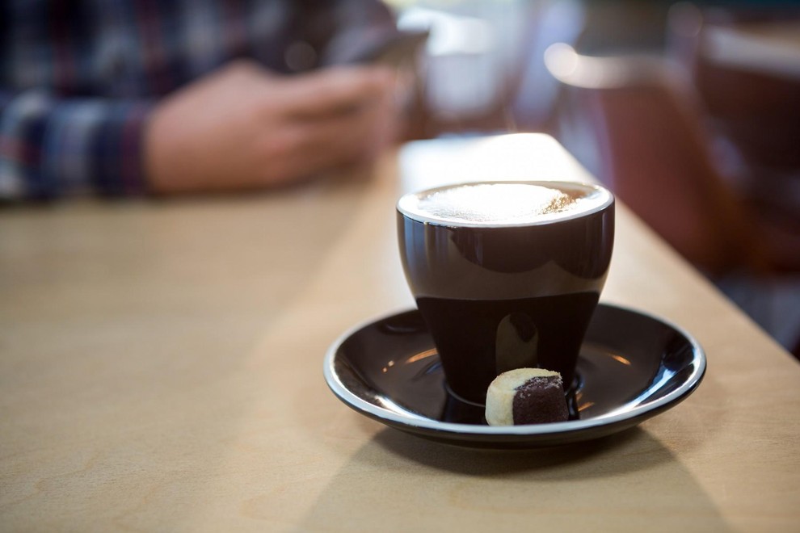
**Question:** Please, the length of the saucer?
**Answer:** 14.8 centimeters

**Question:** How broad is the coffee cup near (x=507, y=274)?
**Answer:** 8.6 centimeters

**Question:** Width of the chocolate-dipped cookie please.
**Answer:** 2.8 centimeters

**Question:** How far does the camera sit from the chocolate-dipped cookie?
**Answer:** 41.4 centimeters

